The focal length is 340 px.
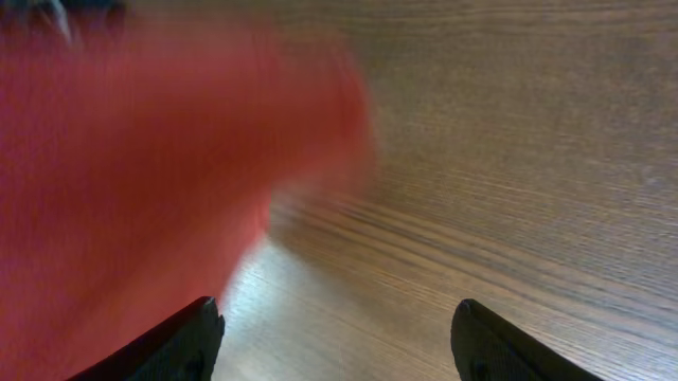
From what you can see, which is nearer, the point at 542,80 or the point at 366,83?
the point at 542,80

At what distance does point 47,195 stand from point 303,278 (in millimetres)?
243

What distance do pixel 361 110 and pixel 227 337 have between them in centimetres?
27.4

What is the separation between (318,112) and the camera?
0.291 metres

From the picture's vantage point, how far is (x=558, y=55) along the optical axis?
213mm

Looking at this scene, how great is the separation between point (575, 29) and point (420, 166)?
0.127 meters

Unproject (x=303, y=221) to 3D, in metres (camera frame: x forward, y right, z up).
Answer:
(0.313, -0.029, -0.029)

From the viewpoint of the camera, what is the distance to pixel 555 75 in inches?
8.39

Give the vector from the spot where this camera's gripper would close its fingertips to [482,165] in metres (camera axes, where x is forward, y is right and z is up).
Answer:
(0.141, 0.101, 0.051)

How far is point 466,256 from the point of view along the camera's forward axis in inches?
9.48

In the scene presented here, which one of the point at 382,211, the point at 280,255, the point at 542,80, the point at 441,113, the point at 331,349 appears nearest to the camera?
the point at 542,80

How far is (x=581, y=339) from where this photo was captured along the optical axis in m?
0.207

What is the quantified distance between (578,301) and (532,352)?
0.186 meters

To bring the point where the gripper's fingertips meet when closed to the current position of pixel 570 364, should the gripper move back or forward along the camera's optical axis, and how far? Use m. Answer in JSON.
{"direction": "back", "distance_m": 0.035}

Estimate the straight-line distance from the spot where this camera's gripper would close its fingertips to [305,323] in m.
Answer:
0.236

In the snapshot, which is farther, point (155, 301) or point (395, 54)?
point (155, 301)

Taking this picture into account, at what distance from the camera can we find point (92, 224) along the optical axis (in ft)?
1.006

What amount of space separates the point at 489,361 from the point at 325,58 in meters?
0.276

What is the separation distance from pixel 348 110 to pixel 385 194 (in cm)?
7.7

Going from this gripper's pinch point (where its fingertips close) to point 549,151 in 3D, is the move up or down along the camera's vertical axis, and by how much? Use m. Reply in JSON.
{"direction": "up", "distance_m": 0.059}

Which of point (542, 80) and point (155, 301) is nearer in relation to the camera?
point (542, 80)

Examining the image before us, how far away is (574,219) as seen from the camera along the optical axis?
208 mm

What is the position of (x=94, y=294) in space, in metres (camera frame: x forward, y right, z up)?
(0.301, -0.213, -0.093)

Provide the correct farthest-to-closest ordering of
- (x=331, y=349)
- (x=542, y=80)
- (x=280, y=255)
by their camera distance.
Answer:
(x=280, y=255)
(x=331, y=349)
(x=542, y=80)

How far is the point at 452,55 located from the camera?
245 millimetres

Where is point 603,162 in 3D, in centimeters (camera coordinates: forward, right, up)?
(20.1, 15.8, 1.6)

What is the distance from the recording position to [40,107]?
309 mm
